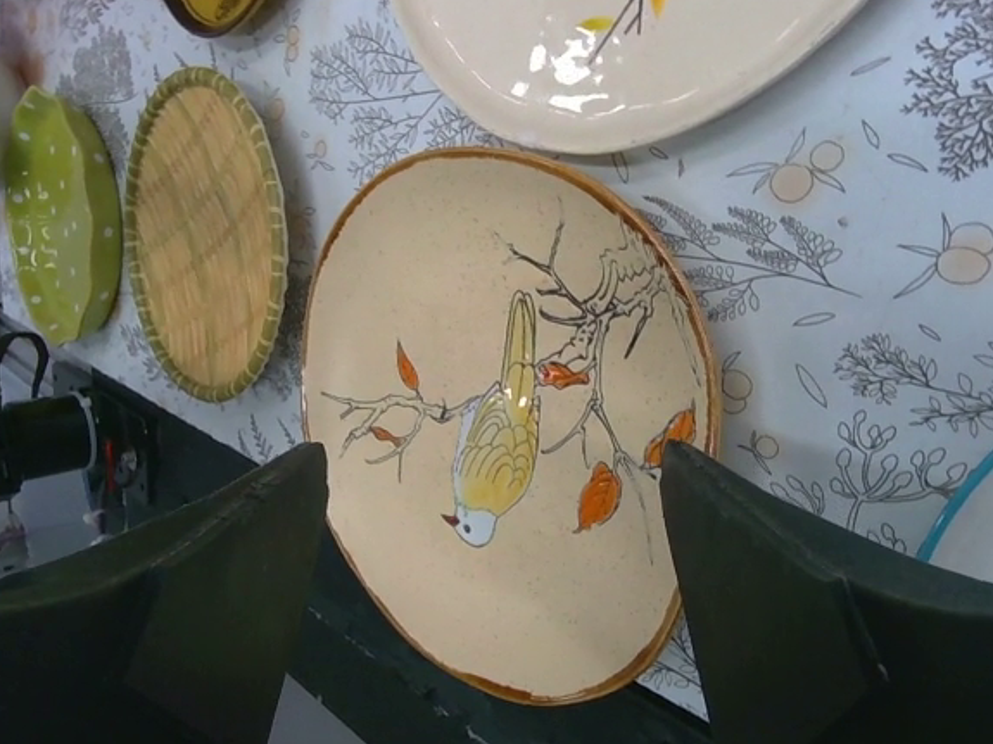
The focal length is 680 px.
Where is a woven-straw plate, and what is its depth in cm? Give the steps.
Pixel: (206, 197)
Opposite edges: (189, 68), (222, 399)
Size in pixels = sqrt((222 - 189)**2 + (399 - 68)**2) = 333 px
Actual size ~ 17.4 cm
Depth = focal length * actual size / size in pixels = 680 * 17.4 / 333 = 35.5 cm
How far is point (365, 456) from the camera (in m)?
0.307
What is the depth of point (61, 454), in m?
0.513
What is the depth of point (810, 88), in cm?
18.0
